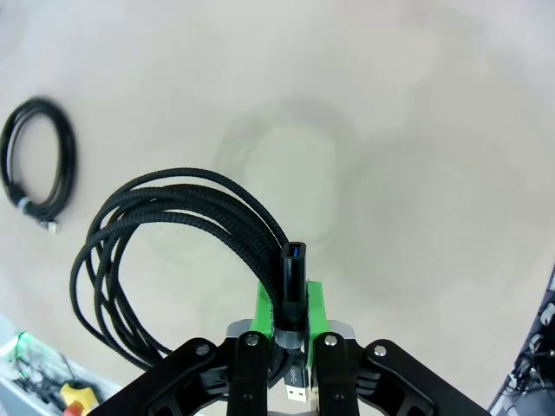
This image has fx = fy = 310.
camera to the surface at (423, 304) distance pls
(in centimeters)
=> 25.9 centimeters
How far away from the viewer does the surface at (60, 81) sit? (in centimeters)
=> 27.7 centimeters
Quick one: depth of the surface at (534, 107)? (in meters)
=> 0.207 meters
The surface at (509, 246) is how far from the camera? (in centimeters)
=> 23.6 centimeters
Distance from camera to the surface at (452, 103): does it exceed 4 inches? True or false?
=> true
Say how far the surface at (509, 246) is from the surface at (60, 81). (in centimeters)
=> 50.2 centimeters
